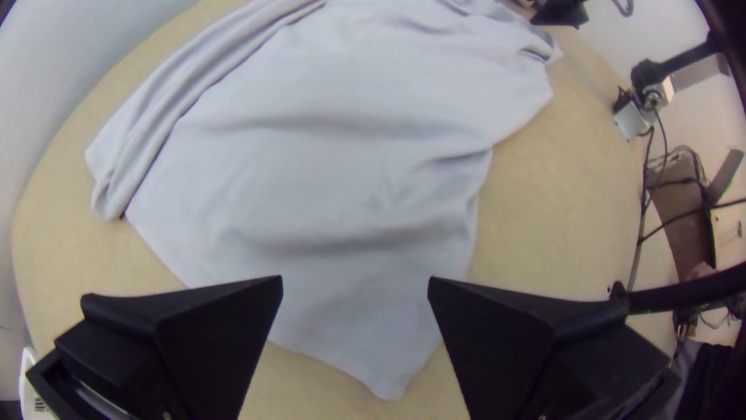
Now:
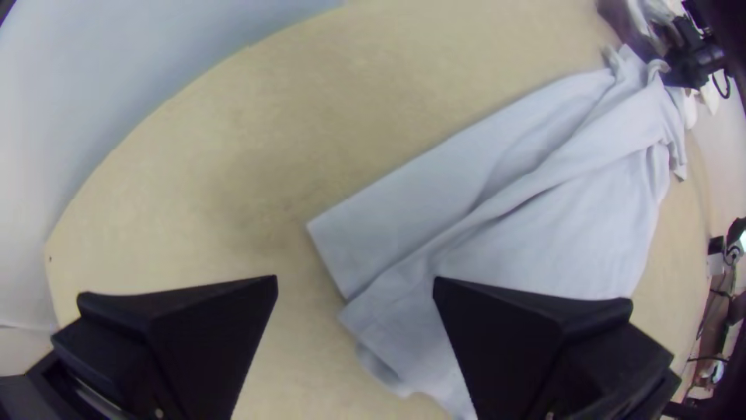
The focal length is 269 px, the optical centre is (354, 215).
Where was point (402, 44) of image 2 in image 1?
[157, 52]
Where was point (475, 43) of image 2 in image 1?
[199, 29]
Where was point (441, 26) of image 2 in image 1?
[184, 30]
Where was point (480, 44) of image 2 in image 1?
[202, 28]
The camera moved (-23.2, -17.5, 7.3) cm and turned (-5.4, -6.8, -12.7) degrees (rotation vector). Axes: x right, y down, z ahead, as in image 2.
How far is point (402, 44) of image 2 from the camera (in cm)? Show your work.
Same point in image 1: (157, 52)
Lens distortion: too large to triangulate
Estimated depth ≈ 18.3 cm
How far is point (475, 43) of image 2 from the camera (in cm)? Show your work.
Same point in image 1: (199, 29)
Lens distortion: too large to triangulate
Estimated depth ≈ 18.6 cm
